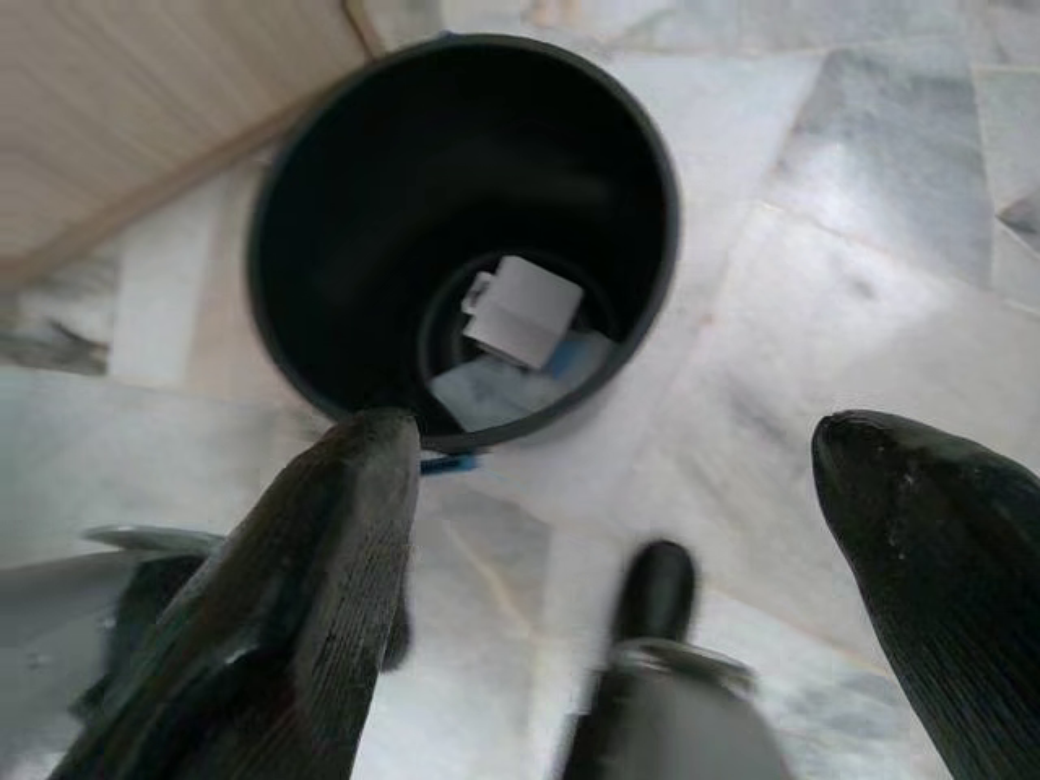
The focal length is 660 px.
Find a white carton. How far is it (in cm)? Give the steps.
Pixel: (524, 314)
Edges: (497, 355), (539, 267)
Size in pixels = sqrt((539 - 497)^2 + (355 - 267)^2) = 98 px
True size: about 10.2 cm
Depth = focal length * true size / size in pixels = 660 * 10.2 / 98 = 68.7 cm
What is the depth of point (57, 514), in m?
0.788
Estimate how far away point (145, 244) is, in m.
0.814
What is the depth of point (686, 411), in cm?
65.1
